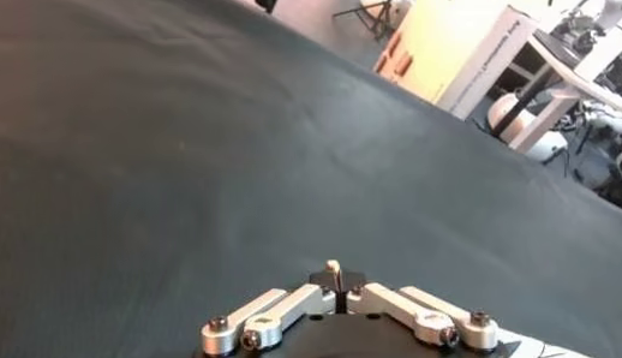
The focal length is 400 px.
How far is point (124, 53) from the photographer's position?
310mm

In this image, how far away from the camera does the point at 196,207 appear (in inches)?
9.42

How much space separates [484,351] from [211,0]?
432 mm

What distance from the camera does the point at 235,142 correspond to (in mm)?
295

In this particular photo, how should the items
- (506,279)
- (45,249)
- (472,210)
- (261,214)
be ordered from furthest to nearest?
(472,210), (506,279), (261,214), (45,249)

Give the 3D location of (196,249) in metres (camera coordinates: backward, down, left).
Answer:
(-0.219, 0.039, 0.063)

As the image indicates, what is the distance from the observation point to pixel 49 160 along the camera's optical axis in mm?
218

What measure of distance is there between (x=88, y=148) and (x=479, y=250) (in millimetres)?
305

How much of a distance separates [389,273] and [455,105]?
102.1cm

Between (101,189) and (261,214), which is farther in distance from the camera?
(261,214)

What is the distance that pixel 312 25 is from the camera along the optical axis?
2.83 m

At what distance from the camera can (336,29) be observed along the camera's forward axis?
9.905 feet

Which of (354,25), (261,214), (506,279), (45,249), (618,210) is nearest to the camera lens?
(45,249)

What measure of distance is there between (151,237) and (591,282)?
1.341 ft

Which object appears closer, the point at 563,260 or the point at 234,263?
the point at 234,263

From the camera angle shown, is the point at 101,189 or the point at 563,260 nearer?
the point at 101,189

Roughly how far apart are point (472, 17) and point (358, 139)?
0.97m

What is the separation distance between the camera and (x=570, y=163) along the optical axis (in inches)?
129.74

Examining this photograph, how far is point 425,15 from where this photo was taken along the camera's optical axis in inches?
57.99

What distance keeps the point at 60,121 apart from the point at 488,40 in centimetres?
107.0

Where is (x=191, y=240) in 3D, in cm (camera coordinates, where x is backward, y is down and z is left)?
(-22.2, 3.5, 6.7)

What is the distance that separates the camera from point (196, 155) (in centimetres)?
26.9

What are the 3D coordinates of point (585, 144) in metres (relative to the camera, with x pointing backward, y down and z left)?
(-3.812, -0.340, -2.724)
